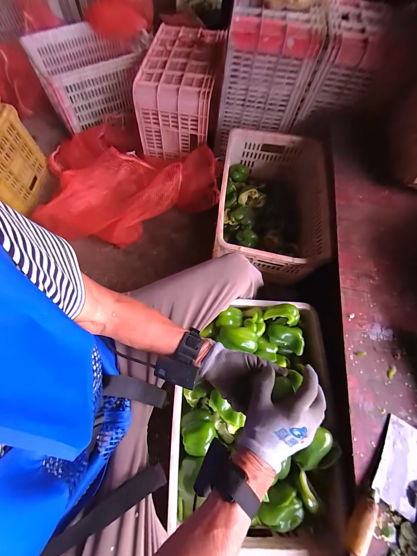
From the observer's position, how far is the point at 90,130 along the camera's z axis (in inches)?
45.86

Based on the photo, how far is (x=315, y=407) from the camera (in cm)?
30.9

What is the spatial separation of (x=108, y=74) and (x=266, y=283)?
117.7cm

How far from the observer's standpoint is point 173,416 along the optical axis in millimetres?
485

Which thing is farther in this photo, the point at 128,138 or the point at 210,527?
the point at 128,138

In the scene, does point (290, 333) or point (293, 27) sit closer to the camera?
point (290, 333)

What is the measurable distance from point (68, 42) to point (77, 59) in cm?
7.3

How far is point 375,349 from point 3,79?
210.8 centimetres

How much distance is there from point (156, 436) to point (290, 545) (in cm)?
45.0

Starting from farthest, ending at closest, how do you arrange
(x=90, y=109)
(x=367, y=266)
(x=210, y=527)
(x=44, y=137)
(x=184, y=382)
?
(x=44, y=137)
(x=90, y=109)
(x=367, y=266)
(x=184, y=382)
(x=210, y=527)

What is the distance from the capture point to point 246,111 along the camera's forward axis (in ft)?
3.096

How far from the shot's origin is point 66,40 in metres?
1.269

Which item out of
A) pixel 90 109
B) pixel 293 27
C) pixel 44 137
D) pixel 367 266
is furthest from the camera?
pixel 44 137

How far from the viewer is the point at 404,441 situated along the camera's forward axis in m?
0.451

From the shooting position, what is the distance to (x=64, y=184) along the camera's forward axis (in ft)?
4.171

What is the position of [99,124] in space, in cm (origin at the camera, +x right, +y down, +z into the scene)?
(-58.7, -80.7, 119.9)

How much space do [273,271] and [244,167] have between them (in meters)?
0.498

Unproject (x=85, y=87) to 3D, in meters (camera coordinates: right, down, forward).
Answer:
(-0.568, -0.866, 1.042)

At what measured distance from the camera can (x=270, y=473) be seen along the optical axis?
11.17 inches

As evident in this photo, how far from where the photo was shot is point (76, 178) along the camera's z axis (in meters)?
1.260

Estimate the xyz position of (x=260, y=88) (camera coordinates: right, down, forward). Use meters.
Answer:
(0.182, -0.685, 0.871)

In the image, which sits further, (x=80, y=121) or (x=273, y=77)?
(x=80, y=121)

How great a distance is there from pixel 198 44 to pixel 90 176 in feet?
2.578
